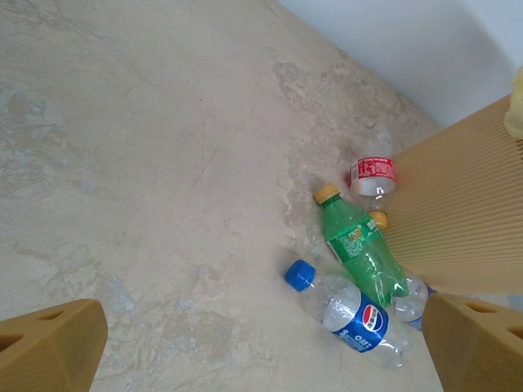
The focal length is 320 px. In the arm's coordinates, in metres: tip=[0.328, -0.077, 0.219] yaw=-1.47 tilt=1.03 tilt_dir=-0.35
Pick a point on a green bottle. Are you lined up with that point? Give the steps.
Green bottle: at (359, 249)
Where the gripper would land, going straight down: (108, 325)
Gap right in the image ≈ 0.252 m
Gap up in the image ≈ 0.089 m
Image right, in the arm's axes = (cos(yaw), sin(yaw)) = (cos(-1.47), sin(-1.47)) = (0.101, -0.995)
Image up, in the arm's axes = (-sin(yaw), cos(yaw)) = (0.995, 0.101)
Move = gap right × image right + gap up × image up = 0.252 × (0.101, -0.995) + 0.089 × (0.995, 0.101) = (0.114, -0.242) m
New position = tip + move = (0.328, -0.077) + (0.114, -0.242) = (0.442, -0.319) m
Length of the move = √(0.114² + (-0.242)²) = 0.268 m
Lined up (within 0.02 m)? 0.268 ≥ 0.02, so no
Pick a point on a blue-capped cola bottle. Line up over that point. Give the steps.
Blue-capped cola bottle: at (347, 314)
Where the gripper would land, going straight down: (108, 325)
Gap right in the image ≈ 0.219 m
Gap up in the image ≈ 0.015 m
Image right, in the arm's axes = (cos(yaw), sin(yaw)) = (cos(-1.47), sin(-1.47)) = (0.101, -0.995)
Image up, in the arm's axes = (-sin(yaw), cos(yaw)) = (0.995, 0.101)
Move = gap right × image right + gap up × image up = 0.219 × (0.101, -0.995) + 0.015 × (0.995, 0.101) = (0.037, -0.216) m
New position = tip + move = (0.328, -0.077) + (0.037, -0.216) = (0.365, -0.293) m
Length of the move = √(0.037² + (-0.216)²) = 0.219 m
Lined up before moving (within 0.02 m)? 0.219 ≥ 0.02, so no
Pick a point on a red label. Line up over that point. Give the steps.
Red label: at (373, 167)
Where the gripper would land, going straight down: (108, 325)
Gap right in the image ≈ 0.289 m
Gap up in the image ≈ 0.206 m
Image right, in the arm's axes = (cos(yaw), sin(yaw)) = (cos(-1.47), sin(-1.47)) = (0.101, -0.995)
Image up, in the arm's axes = (-sin(yaw), cos(yaw)) = (0.995, 0.101)
Move = gap right × image right + gap up × image up = 0.289 × (0.101, -0.995) + 0.206 × (0.995, 0.101) = (0.234, -0.267) m
New position = tip + move = (0.328, -0.077) + (0.234, -0.267) = (0.562, -0.344) m
Length of the move = √(0.234² + (-0.267)²) = 0.355 m
Lined up before moving (within 0.02 m)? 0.355 ≥ 0.02, so no
